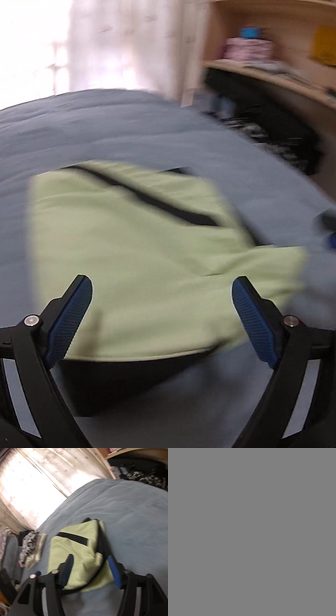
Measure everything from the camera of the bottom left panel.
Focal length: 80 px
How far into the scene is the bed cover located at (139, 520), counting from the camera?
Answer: About 0.23 m
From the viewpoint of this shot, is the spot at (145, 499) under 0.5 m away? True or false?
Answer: True
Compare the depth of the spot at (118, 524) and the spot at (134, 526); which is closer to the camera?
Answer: The spot at (134, 526)
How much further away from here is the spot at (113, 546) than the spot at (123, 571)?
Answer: About 0.18 m
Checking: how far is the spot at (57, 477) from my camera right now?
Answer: About 1.19 m
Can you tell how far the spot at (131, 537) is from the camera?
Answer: About 0.22 m
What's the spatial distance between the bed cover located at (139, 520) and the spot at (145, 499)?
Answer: About 0.14 m
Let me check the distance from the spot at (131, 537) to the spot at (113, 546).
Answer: About 0.07 m
